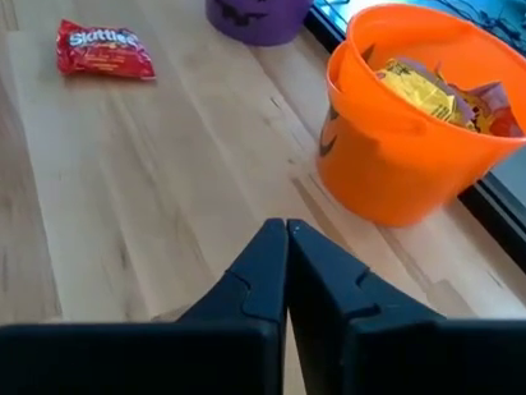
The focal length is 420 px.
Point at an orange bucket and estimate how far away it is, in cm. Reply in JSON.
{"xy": [400, 160], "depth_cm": 26.1}
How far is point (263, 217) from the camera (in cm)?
30.1
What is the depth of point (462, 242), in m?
0.328
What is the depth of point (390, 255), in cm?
30.4
